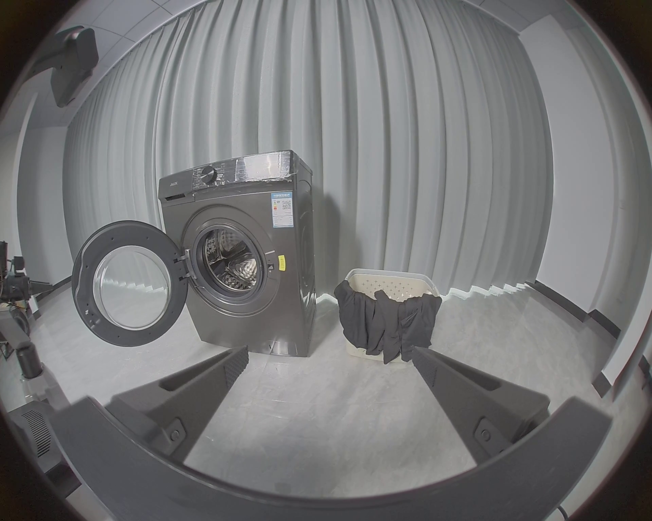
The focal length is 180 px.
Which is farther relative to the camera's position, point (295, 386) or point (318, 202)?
point (318, 202)

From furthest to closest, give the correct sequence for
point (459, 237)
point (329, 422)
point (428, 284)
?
1. point (459, 237)
2. point (428, 284)
3. point (329, 422)

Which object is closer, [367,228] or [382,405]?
[382,405]

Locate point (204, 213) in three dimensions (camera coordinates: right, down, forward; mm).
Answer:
(-448, -171, 560)

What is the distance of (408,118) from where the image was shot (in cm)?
81.4

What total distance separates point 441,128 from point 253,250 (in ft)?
4.198

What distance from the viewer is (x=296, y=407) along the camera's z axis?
20.86 inches

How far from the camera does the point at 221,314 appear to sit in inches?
27.36

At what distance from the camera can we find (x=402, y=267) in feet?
3.702

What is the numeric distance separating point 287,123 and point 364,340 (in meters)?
1.233

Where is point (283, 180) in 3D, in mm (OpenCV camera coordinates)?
(-130, -241, 497)

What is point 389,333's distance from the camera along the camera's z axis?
1.941ft

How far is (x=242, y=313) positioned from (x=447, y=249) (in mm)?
1320

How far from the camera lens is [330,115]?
0.869 m

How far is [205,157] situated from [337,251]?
112.8 centimetres

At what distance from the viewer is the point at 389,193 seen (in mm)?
1028

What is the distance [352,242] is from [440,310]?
770mm

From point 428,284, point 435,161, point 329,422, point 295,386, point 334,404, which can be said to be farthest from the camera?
point 435,161

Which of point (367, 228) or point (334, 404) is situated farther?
point (367, 228)

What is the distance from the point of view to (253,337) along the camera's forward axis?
724 millimetres

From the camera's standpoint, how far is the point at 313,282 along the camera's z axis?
0.948 meters

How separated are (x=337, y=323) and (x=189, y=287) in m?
0.802

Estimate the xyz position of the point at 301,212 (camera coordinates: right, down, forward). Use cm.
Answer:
(-8.9, -16.7, 60.8)
